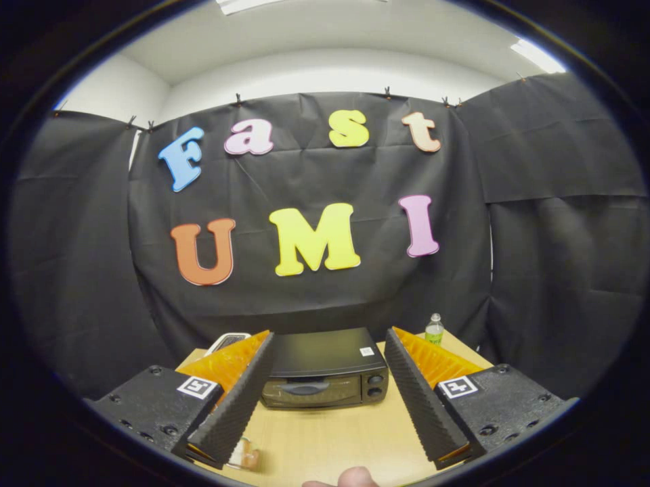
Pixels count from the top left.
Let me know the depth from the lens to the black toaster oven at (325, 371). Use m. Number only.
0.412
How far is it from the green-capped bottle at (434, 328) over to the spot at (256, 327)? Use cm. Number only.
68.1
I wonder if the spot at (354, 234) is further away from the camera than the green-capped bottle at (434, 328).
yes
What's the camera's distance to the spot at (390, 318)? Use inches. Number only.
34.8
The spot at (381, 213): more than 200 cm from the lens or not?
no
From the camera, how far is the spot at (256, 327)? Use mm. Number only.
816
